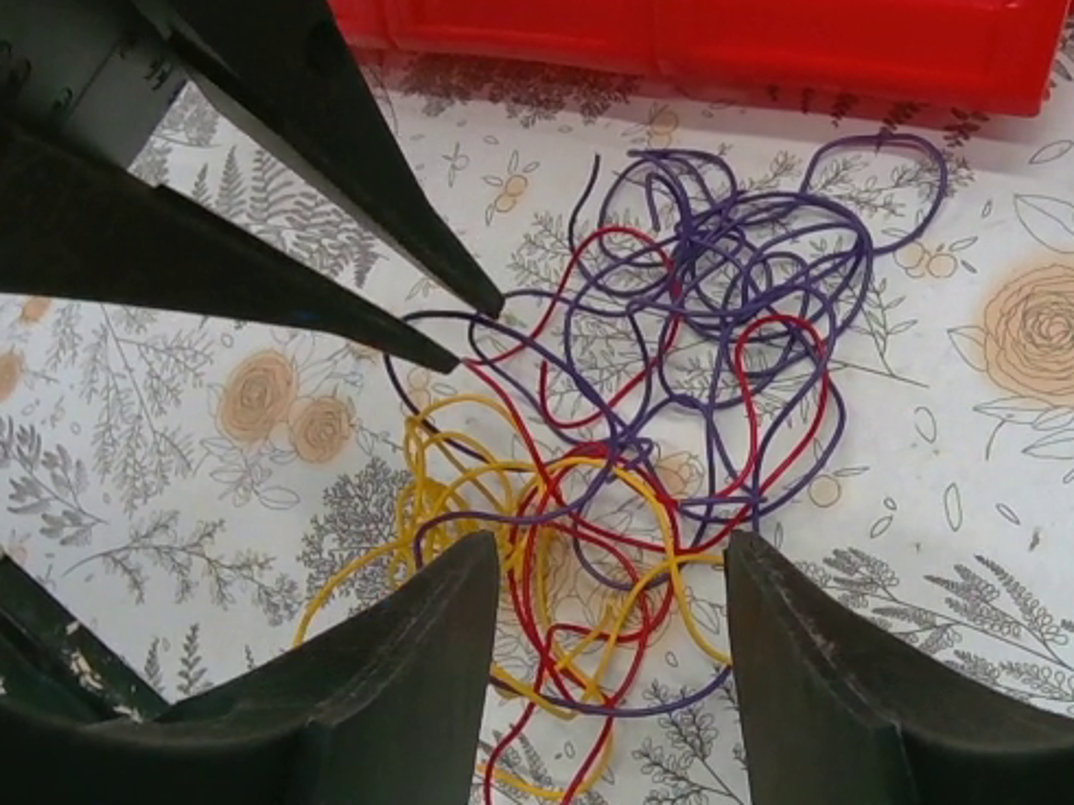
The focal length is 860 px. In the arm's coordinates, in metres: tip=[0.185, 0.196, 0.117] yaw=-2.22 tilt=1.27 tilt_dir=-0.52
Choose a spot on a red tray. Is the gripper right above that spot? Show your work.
Red tray: at (926, 5)
Going straight down, the gripper lands at: (761, 636)
Gap right in the image ≈ 0.068 m
Gap up in the image ≈ 0.157 m
Image right, in the arm's axes = (cos(yaw), sin(yaw)) = (cos(-2.22), sin(-2.22)) = (-0.605, -0.797)
Image up, in the arm's axes = (-sin(yaw), cos(yaw)) = (0.797, -0.605)
Move = gap right * image right + gap up * image up = 0.068 * (-0.605, -0.797) + 0.157 * (0.797, -0.605) = (0.084, -0.149) m
Goal = tip + move = (0.185, 0.196) + (0.084, -0.149) = (0.269, 0.047) m
Distance to move = sqrt(0.084^2 + (-0.149)^2) = 0.171 m
Lined up (within 0.02 m)? 0.171 >= 0.02, so no
